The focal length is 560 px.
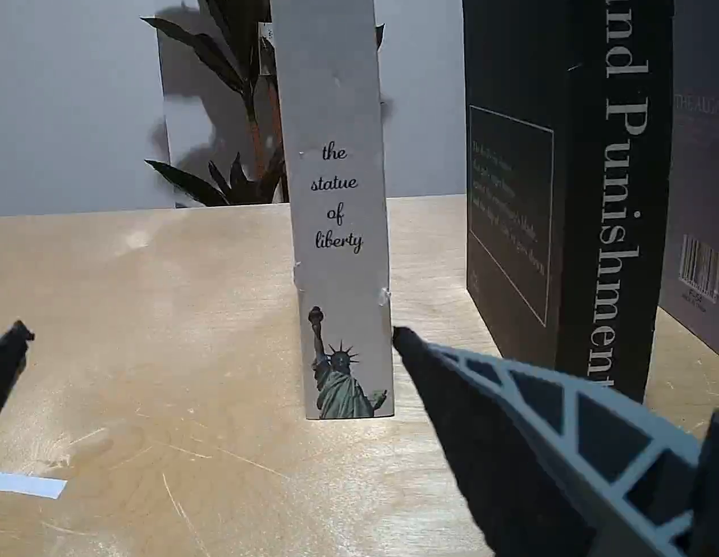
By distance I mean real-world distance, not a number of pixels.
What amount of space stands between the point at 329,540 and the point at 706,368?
21.4 cm

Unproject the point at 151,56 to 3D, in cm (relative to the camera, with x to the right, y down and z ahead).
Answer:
(-62.2, -67.9, 155.8)

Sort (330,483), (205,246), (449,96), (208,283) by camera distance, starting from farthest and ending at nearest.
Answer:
1. (449,96)
2. (205,246)
3. (208,283)
4. (330,483)

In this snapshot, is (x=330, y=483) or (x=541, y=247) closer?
(x=330, y=483)

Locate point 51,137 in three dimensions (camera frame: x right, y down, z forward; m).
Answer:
(-1.005, -0.452, 1.636)

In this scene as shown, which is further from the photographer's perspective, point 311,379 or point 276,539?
point 311,379

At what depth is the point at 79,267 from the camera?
0.47 metres

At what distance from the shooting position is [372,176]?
0.23m

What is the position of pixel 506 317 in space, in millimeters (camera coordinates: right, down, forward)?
(75, 20, 305)

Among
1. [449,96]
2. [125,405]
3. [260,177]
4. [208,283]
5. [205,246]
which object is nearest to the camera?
[125,405]

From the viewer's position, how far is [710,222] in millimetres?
307

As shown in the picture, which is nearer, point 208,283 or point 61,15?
point 208,283

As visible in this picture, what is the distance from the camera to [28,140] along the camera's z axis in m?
1.64

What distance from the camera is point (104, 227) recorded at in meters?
0.59

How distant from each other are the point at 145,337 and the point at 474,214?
22.1cm

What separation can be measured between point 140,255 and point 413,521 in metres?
0.38

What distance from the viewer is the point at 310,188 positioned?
0.23 m

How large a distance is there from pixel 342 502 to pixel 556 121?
0.532ft

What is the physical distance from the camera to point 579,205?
21.5 cm

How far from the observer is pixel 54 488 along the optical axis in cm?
21.2

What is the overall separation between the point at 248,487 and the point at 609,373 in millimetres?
149

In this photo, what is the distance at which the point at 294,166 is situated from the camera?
0.736ft

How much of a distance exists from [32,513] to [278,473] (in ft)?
0.32
